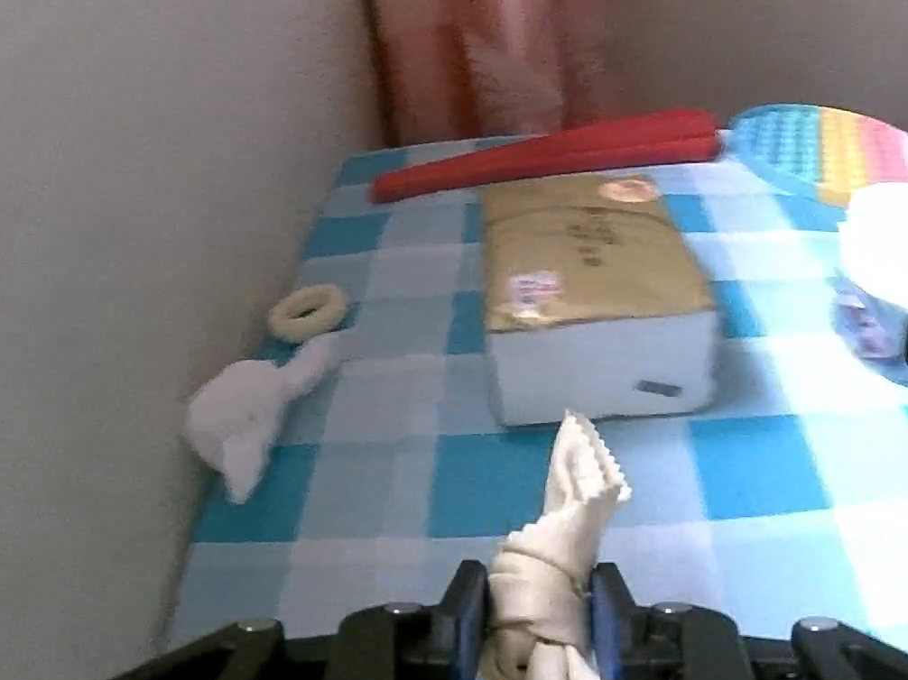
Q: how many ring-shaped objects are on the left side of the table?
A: There is one ring-shaped object.
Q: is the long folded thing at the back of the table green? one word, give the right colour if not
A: Red
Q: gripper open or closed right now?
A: closed on a knotted cream cloth
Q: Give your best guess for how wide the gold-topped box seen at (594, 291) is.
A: about 92 millimetres
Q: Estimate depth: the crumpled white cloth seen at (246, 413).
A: about 275 millimetres
